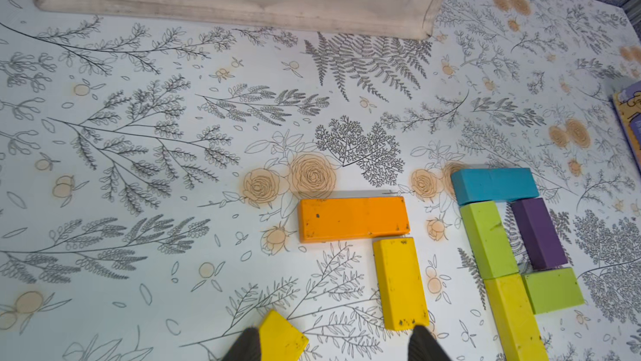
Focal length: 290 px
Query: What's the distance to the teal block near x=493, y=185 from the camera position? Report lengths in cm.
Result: The teal block near x=493, y=185 sits about 27.6 centimetres away.
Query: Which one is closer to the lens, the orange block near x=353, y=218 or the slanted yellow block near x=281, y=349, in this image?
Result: The slanted yellow block is closer.
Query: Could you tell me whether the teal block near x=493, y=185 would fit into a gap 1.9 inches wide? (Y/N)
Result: Y.
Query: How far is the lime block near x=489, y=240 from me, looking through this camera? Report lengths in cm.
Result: Its depth is about 25.2 centimetres.
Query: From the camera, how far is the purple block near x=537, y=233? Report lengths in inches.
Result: About 10.7 inches.
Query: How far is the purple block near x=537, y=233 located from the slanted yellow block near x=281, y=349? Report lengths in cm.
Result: It comes to 24.6 centimetres.
